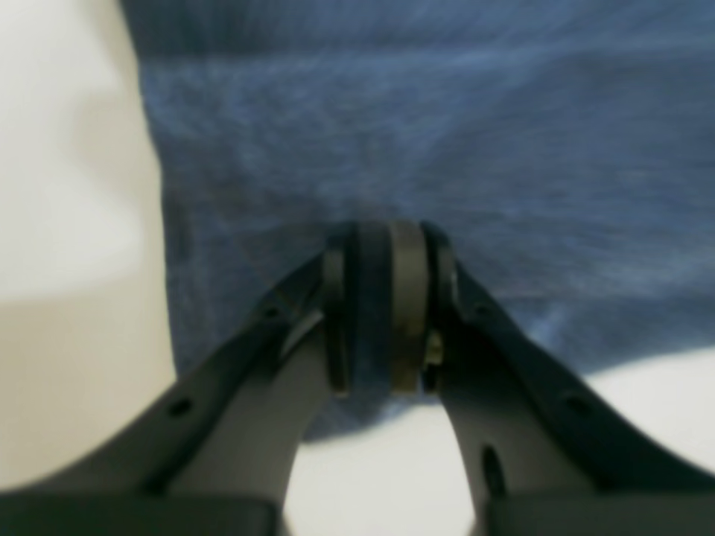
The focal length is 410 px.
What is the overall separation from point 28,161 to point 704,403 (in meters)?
0.233

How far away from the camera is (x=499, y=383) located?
2.79 inches

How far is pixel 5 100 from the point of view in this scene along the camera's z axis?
0.431 ft

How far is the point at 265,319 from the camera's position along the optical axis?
0.086 m

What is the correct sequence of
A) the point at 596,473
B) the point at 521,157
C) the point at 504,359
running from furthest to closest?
1. the point at 521,157
2. the point at 504,359
3. the point at 596,473

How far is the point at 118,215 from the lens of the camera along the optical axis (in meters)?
0.130

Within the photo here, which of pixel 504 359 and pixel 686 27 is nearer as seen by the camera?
pixel 504 359

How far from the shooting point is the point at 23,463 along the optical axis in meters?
0.142

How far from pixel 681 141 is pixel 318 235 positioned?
11.1 centimetres

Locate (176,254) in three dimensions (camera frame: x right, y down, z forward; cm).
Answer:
(-5.3, -0.4, 12.2)

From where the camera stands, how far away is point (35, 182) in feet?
0.435

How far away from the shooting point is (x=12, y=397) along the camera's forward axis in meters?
0.140

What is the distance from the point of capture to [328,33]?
0.394ft

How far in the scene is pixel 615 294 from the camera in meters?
0.116

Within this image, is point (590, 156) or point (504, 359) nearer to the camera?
point (504, 359)

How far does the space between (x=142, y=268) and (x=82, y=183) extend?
0.032 m

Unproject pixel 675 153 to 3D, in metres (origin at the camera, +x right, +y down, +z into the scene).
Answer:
(0.095, -0.034, 0.114)

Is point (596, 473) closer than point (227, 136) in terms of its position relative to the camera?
Yes

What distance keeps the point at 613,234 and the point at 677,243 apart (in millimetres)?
20

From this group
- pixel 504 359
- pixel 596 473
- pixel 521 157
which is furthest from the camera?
pixel 521 157

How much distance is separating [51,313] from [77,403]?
3.0 cm

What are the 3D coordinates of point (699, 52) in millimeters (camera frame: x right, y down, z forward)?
(107, -68, 119)

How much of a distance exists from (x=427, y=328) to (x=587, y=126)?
77 mm
